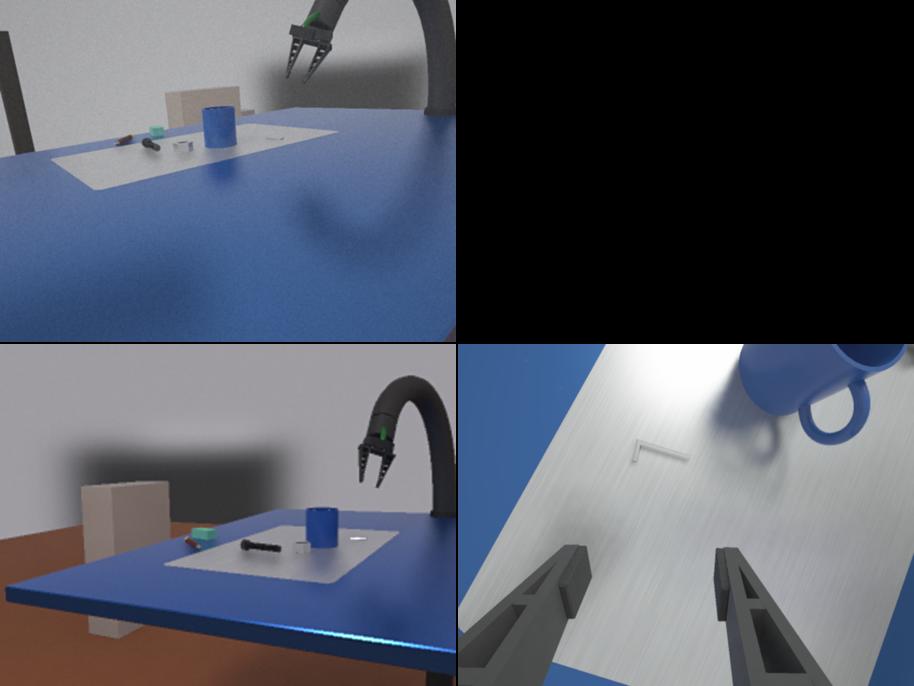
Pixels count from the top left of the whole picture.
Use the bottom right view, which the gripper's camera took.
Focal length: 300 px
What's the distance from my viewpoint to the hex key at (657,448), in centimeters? About 22.8 centimeters.
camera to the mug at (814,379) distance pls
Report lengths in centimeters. About 20.3 centimeters.
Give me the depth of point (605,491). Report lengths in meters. About 0.219 meters.
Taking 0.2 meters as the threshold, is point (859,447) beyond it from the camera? Yes.
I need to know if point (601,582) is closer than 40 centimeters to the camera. Yes.
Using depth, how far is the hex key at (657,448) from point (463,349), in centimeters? About 13.6 centimeters.
